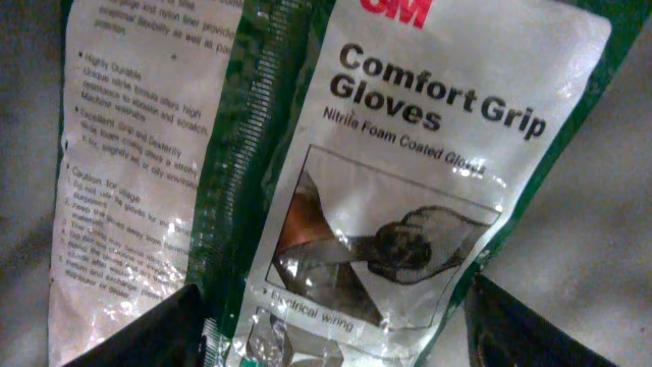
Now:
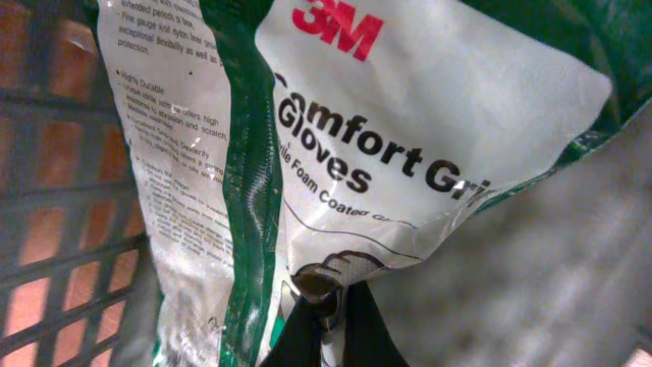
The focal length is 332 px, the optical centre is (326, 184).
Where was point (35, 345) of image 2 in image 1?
out of view
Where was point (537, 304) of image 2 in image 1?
out of view
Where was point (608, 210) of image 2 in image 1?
out of view
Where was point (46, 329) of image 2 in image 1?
out of view
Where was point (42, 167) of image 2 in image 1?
out of view
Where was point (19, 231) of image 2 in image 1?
out of view
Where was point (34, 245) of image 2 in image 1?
out of view
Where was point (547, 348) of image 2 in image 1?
out of view
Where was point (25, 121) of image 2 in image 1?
out of view
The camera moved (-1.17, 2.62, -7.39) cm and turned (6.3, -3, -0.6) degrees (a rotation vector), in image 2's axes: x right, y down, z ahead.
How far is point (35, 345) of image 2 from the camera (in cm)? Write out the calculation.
Same point in image 1: out of view, so can't triangulate
Estimated depth ≈ 15.5 cm
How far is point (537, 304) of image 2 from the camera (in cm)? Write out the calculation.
Same point in image 1: out of view, so can't triangulate
Estimated depth ≈ 15.7 cm
